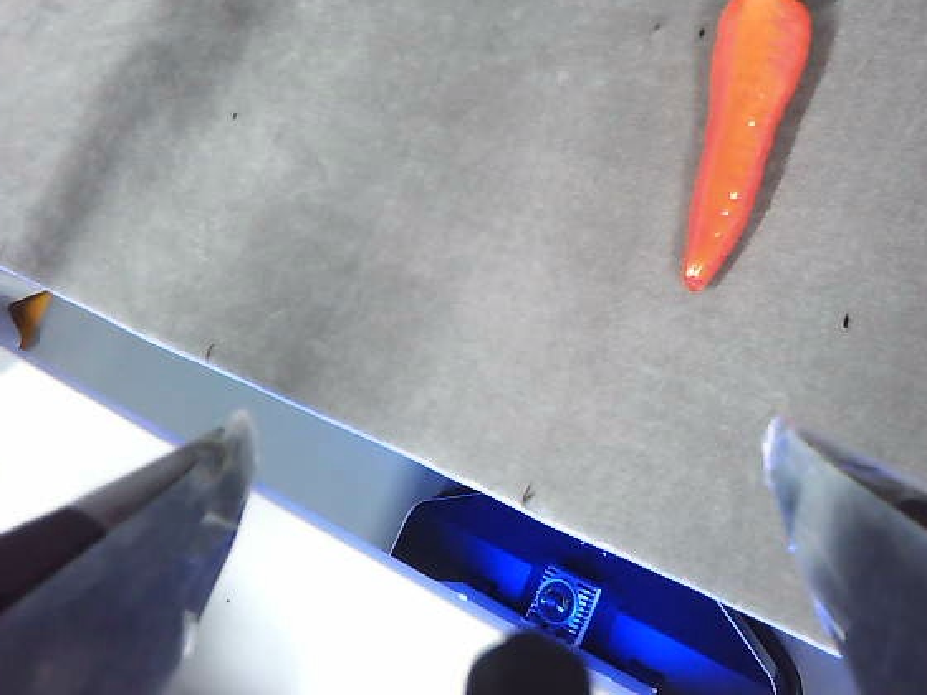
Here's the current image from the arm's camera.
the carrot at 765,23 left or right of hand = right
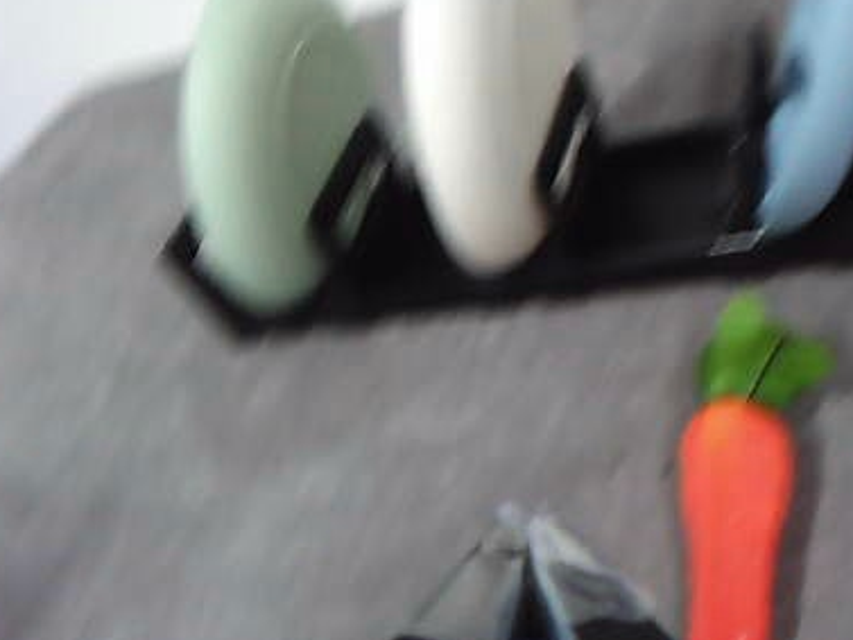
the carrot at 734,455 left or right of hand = right
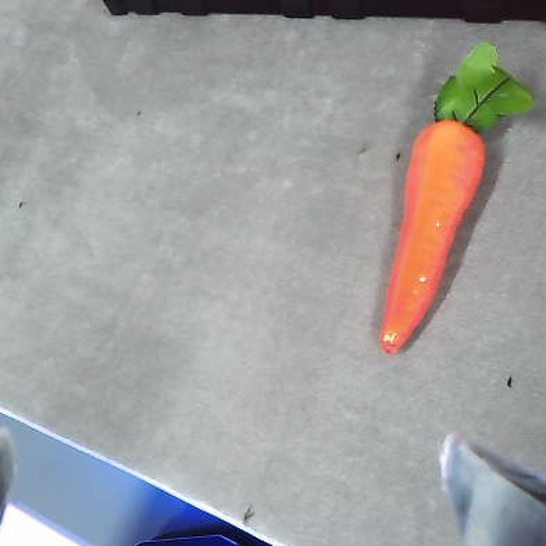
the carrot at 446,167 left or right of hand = right
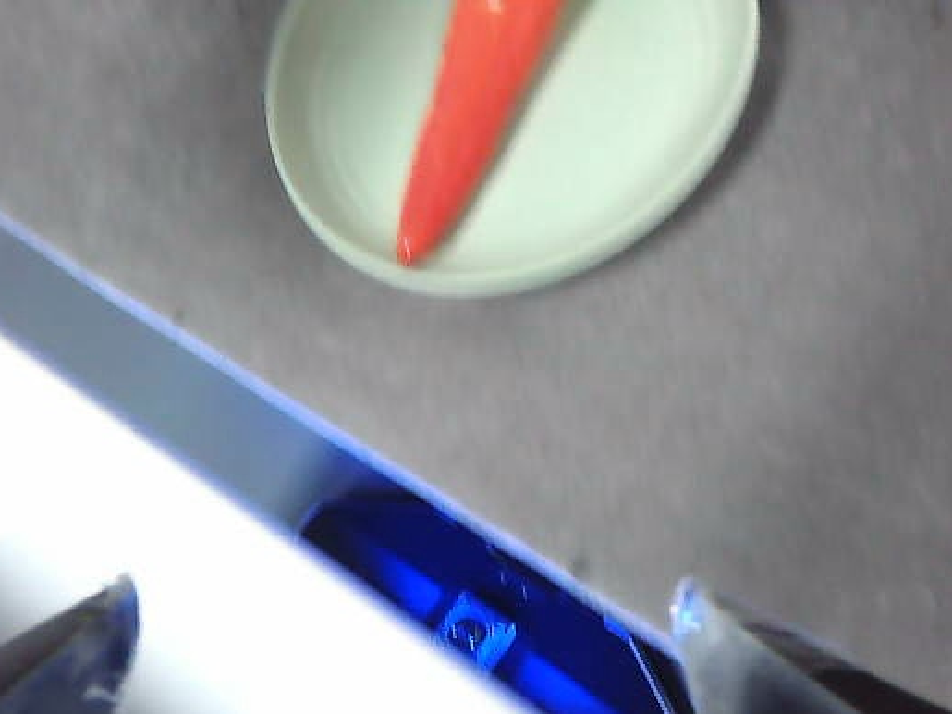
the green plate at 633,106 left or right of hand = right
